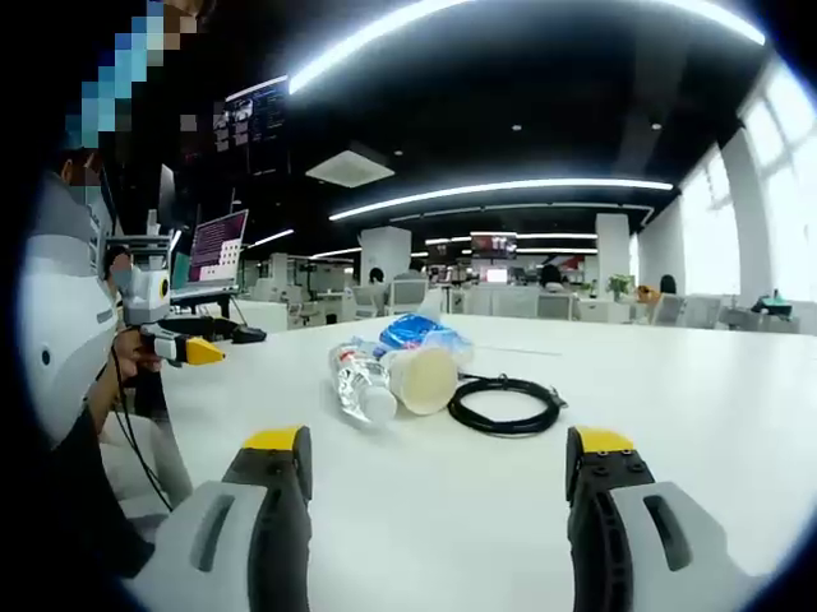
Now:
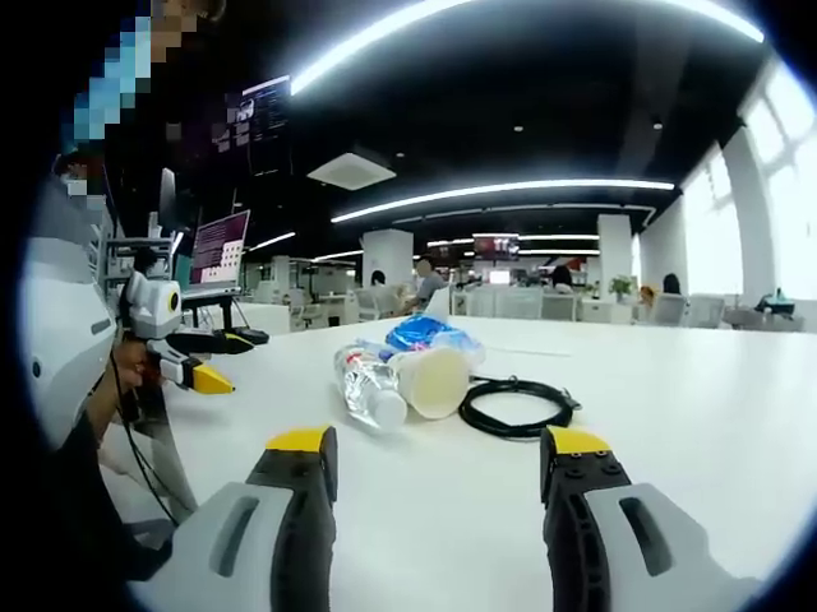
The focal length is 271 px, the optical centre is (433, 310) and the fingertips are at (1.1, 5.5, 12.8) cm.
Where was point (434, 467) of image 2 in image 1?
[421, 461]
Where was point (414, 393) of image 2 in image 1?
[404, 390]
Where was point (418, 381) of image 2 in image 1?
[408, 379]
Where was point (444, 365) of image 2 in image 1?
[434, 363]
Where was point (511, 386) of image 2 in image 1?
[500, 384]
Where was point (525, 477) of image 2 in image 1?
[511, 473]
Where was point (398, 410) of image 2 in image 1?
[388, 406]
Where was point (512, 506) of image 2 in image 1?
[496, 500]
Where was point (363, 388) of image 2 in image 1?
[355, 384]
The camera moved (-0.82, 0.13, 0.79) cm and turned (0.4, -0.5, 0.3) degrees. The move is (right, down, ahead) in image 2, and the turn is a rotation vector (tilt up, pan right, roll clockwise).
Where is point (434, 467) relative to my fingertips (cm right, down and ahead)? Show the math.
Same point in image 1: (421, 461)
Lens distortion: too large to triangulate
Depth: about 18.5 cm
Right of the camera: about 0.1 cm
Down from the camera: about 12.2 cm
Offset = (right, down, depth) - fingertips = (0.1, 12.2, 18.5) - (1.1, 5.5, 12.8) = (-1.0, 6.7, 5.7) cm
Between the fingers? no
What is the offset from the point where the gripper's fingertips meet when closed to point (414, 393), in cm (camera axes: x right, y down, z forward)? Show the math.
Same point in image 1: (404, 390)
Lens distortion: small
Without the rotation = (404, 390) rotated by (-0.4, 0.5, -0.3) degrees = (407, 392)
Disparity in x = 407 - 414 = -7 px, too small to triangulate
Depth: about 26.3 cm
Right of the camera: about -2.0 cm
Down from the camera: about 8.3 cm
Offset = (right, down, depth) - fingertips = (-2.0, 8.3, 26.3) - (1.1, 5.5, 12.8) = (-3.1, 2.8, 13.5) cm
Between the fingers? no
